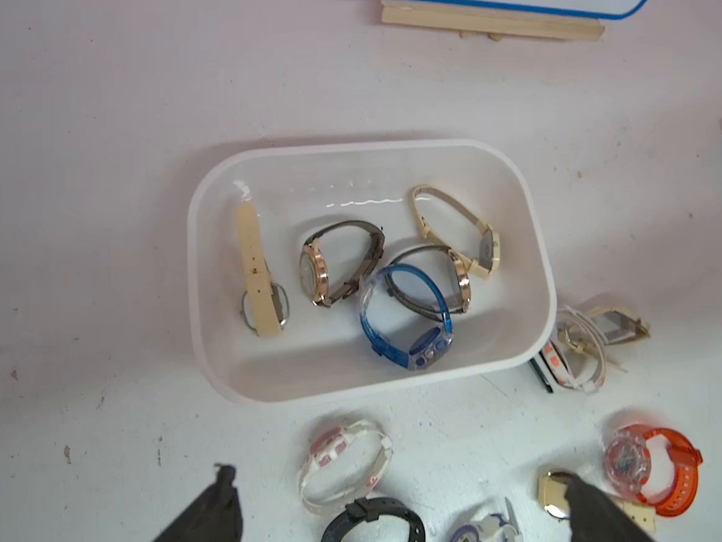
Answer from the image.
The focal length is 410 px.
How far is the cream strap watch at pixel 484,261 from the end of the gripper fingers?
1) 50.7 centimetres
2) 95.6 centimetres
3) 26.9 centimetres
3) 26.9 centimetres

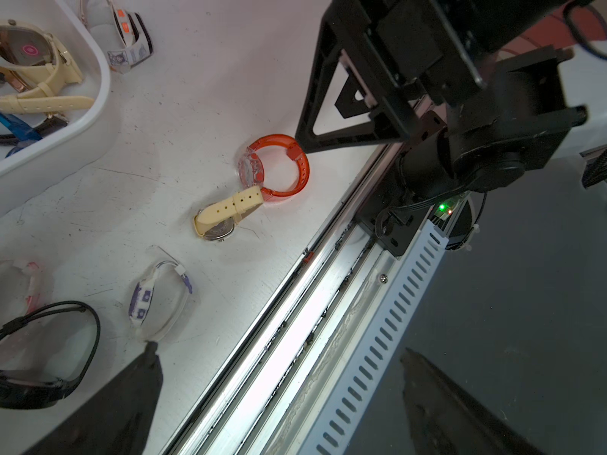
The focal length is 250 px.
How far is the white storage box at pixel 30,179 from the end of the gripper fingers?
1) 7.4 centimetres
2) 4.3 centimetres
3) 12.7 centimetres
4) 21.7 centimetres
4) 21.7 centimetres

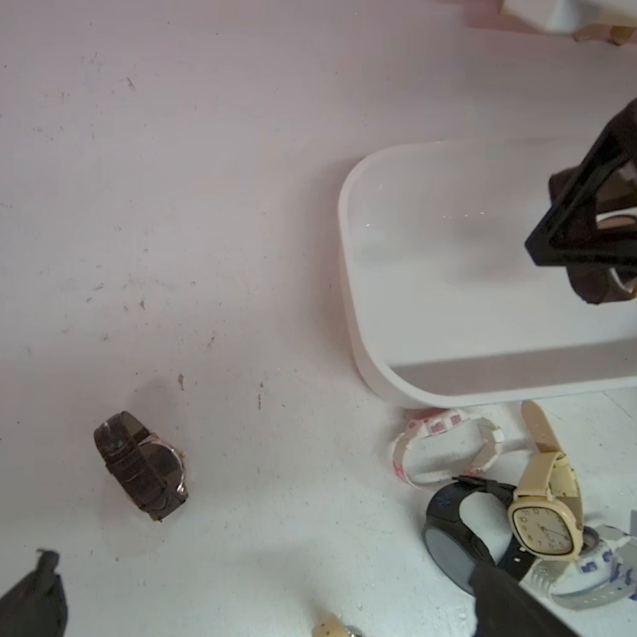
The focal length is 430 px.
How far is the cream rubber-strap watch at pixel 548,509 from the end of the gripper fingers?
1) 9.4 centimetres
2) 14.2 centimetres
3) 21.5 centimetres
3) 21.5 centimetres

